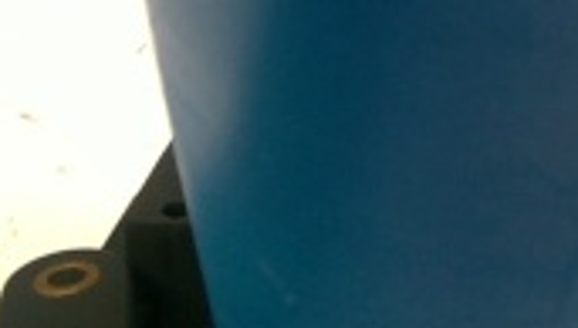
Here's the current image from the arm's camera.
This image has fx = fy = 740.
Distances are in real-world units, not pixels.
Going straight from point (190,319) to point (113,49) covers 0.163 meters.
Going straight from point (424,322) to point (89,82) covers 0.181 meters.
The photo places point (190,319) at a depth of 0.084 meters.
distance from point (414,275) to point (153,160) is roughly 0.155 meters
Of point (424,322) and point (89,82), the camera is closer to point (424,322).
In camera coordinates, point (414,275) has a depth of 0.057 meters.
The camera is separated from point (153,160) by 0.205 meters.
